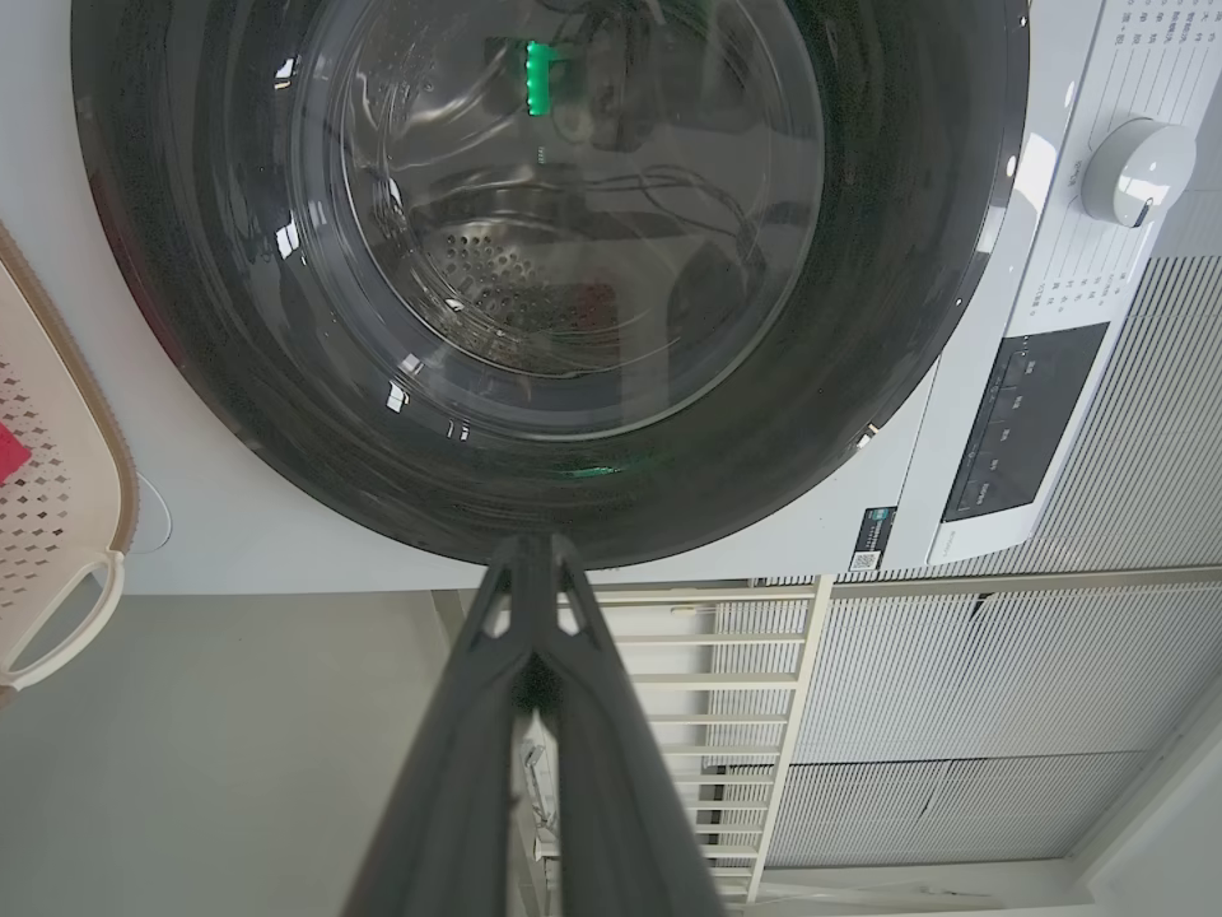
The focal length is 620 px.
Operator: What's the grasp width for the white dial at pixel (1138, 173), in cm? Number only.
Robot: 5
